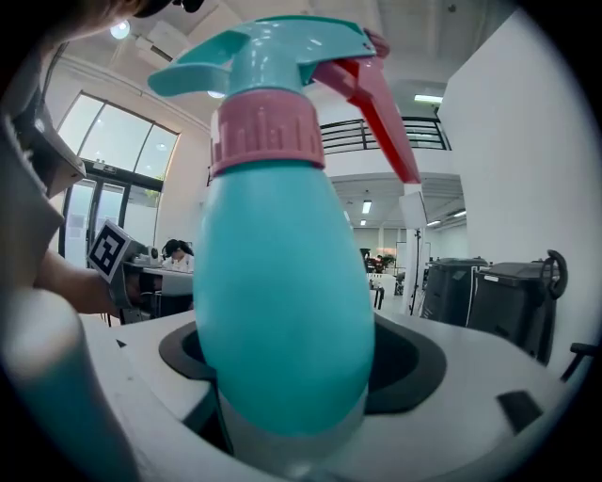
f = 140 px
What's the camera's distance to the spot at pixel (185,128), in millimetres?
2795 mm.
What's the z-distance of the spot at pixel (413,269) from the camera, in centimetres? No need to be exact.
160 cm.
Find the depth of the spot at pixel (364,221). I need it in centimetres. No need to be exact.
519 cm.
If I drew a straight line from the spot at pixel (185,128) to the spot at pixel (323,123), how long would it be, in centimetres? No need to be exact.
387 cm.
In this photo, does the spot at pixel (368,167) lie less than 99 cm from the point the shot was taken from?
No.
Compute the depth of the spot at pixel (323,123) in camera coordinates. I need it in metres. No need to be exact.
2.39 m.
